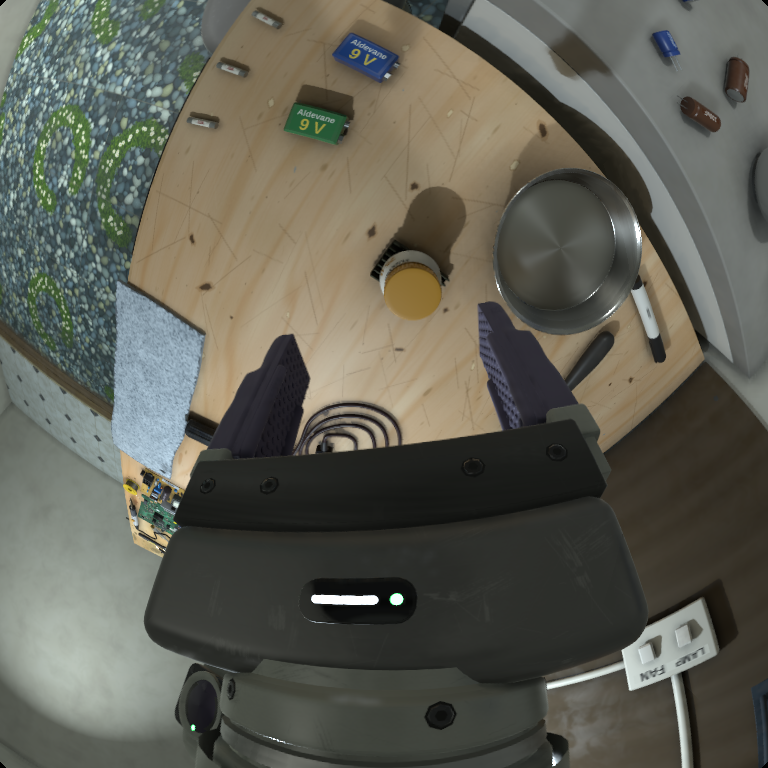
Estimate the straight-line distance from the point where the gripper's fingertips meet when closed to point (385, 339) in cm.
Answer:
17.3

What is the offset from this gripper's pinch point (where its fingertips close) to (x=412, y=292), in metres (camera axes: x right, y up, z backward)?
(0.020, 0.049, -0.085)

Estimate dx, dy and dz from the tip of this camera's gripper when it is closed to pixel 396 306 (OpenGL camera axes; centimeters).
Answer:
(0.8, 4.0, -9.3)

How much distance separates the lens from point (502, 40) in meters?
0.144

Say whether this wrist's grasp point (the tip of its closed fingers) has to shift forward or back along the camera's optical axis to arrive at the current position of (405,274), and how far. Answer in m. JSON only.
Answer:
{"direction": "forward", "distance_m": 0.077}

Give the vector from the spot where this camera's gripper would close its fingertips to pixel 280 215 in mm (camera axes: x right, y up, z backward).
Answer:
(-93, 128, -96)

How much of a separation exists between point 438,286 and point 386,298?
41 millimetres

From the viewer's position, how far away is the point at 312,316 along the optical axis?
30.9cm

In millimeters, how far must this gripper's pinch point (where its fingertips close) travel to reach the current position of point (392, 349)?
179

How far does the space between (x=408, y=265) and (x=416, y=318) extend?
0.042m

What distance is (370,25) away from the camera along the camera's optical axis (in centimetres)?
14.3

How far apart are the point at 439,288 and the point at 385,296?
0.041m

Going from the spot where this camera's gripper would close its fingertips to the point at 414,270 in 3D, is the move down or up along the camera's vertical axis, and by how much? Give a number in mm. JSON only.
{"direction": "up", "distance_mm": 63}

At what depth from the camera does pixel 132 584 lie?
58.49 inches

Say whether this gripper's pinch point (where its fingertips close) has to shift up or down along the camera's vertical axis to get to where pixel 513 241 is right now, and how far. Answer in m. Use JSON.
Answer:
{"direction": "up", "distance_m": 0.103}

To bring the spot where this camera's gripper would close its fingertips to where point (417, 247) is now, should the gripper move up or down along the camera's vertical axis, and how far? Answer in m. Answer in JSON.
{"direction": "up", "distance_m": 0.100}

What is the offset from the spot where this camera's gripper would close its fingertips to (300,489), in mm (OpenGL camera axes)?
(-19, -42, 89)

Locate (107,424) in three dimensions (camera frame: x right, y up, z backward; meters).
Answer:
(-1.724, -0.253, -1.497)

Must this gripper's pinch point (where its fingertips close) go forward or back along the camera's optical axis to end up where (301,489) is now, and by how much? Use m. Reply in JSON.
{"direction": "back", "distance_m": 0.089}

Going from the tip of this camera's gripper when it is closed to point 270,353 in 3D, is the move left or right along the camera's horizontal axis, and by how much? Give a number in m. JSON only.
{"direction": "left", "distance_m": 0.052}
